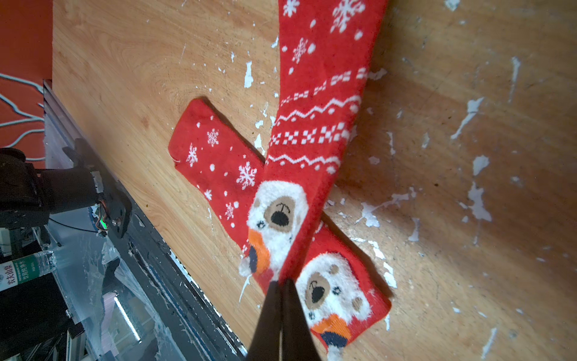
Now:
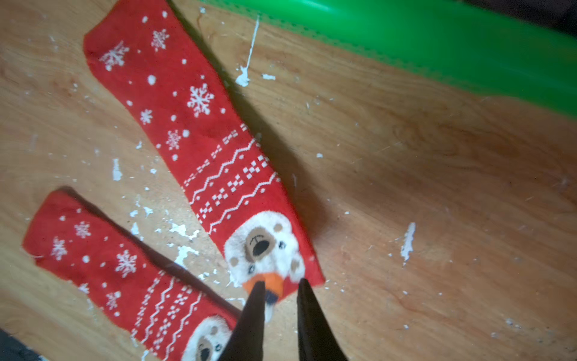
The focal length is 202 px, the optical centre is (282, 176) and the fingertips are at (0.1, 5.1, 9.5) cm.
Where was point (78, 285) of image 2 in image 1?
[204, 190]
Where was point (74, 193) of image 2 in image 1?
[208, 103]
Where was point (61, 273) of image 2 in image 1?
[192, 178]
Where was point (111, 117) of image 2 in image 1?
[250, 14]
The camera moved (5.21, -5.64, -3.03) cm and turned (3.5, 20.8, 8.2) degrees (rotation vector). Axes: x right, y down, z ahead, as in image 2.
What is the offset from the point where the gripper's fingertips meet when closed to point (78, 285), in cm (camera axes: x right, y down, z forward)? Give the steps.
Same point in image 1: (204, 190)
Lens distortion: small, but non-square pixels can throw off triangulation
Depth ≈ 19.5 cm
Right of the camera ≈ -19.6 cm
Down from the camera ≈ 9.8 cm
Offset = (right, down, depth) − fingertips = (-19.6, 9.8, 19.5) − (0.1, 5.1, 9.5) = (-19.7, 4.7, 10.0) cm
If I closed now, would that point be between the fingertips? no
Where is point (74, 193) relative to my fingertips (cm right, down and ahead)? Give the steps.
Same point in image 1: (208, 103)
Lens distortion: small, but non-square pixels can throw off triangulation
Depth ≈ 19.7 cm
Right of the camera = (x − centre x) × depth ÷ focal length = (74 − 282) × 19.7 ÷ 202 = -20.3 cm
Down from the camera = (y − centre y) × depth ÷ focal length = (193 − 176) × 19.7 ÷ 202 = 1.7 cm
Offset = (right, down, depth) − fingertips = (-20.3, 1.7, 19.7) − (0.1, 5.1, 9.5) = (-20.4, -3.4, 10.2) cm
If I closed now, would that point be between the fingertips? no
